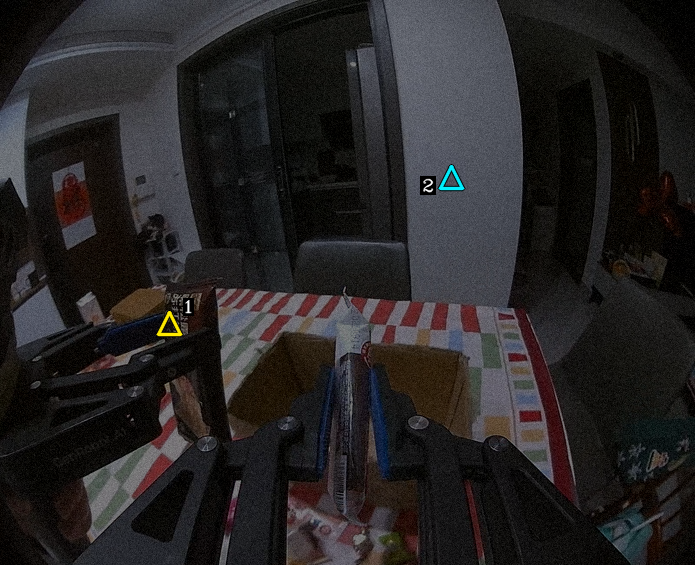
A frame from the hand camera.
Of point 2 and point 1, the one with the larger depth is point 2.
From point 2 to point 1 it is one hundred thirty-one centimetres.
